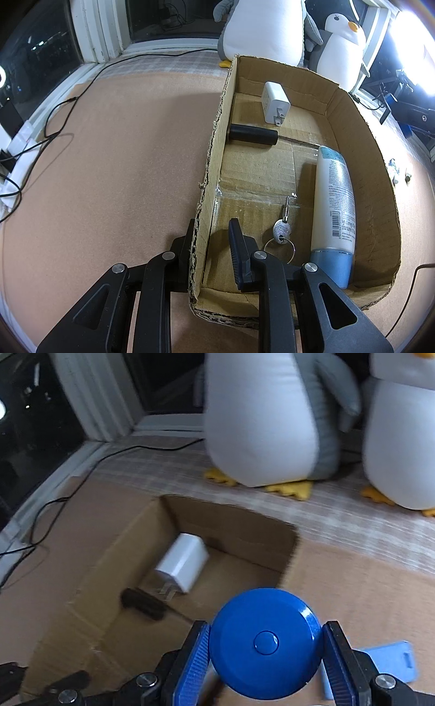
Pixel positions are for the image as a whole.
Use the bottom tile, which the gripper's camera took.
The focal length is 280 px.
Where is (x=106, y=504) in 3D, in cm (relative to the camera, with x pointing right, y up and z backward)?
(-18.3, 4.3, -43.1)

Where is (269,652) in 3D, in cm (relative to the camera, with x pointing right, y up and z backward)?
(2.0, -5.0, -10.4)

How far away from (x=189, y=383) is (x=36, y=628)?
0.478 m

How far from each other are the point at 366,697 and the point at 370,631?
162mm

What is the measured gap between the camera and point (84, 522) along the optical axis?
42.0 cm

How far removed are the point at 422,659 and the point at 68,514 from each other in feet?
1.788

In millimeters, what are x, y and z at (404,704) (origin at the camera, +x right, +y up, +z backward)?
(49, -47, -51)

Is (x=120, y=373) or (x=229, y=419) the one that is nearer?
(x=229, y=419)

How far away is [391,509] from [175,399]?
46.0cm

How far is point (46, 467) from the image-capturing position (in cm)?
54.5

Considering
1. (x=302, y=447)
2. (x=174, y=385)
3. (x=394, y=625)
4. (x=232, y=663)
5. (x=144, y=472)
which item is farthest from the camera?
(x=174, y=385)

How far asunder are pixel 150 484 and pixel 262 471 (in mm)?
198

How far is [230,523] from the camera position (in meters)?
0.257

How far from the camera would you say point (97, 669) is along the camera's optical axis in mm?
237

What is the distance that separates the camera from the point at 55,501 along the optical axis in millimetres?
499

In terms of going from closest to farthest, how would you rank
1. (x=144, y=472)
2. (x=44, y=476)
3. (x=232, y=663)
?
(x=232, y=663)
(x=144, y=472)
(x=44, y=476)

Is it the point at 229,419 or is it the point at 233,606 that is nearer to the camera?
the point at 233,606

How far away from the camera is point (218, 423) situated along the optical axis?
309mm

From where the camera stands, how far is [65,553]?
15.12 inches

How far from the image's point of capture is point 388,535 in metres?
0.252

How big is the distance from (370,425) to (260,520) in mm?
156

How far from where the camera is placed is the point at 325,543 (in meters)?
0.269

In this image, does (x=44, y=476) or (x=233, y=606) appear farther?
(x=44, y=476)
